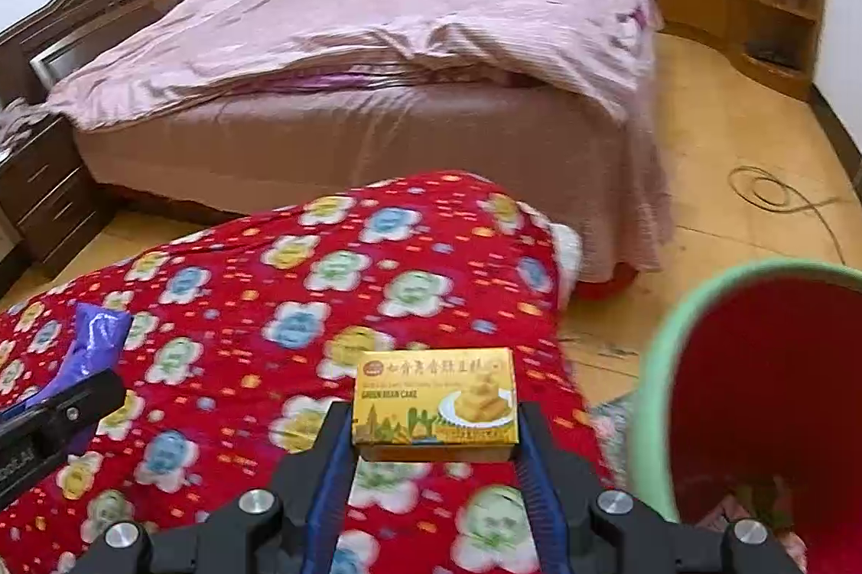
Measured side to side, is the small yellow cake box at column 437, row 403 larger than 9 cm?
Nope.
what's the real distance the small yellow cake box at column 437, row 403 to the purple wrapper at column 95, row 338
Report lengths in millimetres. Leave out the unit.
170
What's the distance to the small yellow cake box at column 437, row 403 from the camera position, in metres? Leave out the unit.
0.114
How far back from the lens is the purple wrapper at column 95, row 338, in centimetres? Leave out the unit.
17.8
